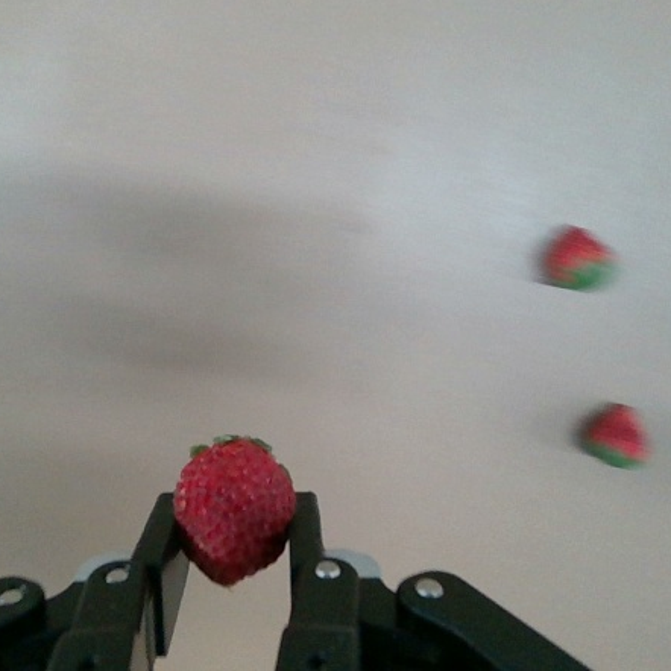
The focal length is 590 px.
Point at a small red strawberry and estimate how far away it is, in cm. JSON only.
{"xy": [233, 495], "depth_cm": 13.9}
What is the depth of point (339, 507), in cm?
39.6
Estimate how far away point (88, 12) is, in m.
0.35
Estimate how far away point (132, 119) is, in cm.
36.2
